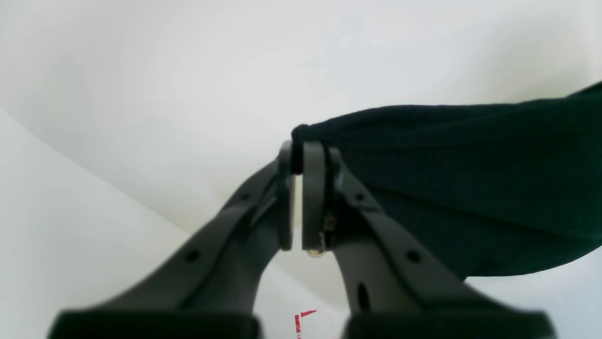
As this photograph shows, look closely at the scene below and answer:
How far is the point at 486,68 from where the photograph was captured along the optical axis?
0.558 m

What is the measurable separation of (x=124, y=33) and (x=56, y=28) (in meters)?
0.121

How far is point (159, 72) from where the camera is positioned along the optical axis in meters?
0.496

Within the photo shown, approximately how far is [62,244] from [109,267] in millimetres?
99

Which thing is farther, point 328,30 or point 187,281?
point 328,30

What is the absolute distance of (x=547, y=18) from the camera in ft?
1.732

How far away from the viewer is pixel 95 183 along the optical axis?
560mm

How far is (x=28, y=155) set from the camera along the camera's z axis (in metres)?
0.492

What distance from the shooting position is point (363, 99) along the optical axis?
0.555 meters

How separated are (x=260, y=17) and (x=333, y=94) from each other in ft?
0.669

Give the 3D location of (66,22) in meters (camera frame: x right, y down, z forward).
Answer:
(-0.439, -0.273, 0.458)

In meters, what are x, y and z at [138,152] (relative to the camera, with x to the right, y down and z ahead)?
(-0.363, -0.043, 0.553)

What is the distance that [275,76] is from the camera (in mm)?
520

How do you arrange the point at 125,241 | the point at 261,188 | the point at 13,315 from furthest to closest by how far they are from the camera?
the point at 125,241, the point at 13,315, the point at 261,188

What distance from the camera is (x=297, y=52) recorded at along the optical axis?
511 millimetres

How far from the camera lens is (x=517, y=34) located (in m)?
0.540

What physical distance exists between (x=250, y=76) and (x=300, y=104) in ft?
0.377

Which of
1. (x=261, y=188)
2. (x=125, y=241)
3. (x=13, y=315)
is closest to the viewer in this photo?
(x=261, y=188)

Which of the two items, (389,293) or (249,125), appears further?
(249,125)

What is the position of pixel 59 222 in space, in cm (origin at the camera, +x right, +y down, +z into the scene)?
(-49.0, 10.0, 50.0)

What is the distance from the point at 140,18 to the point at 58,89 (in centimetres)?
21.5

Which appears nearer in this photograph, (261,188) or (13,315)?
(261,188)

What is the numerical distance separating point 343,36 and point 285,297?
0.587 metres
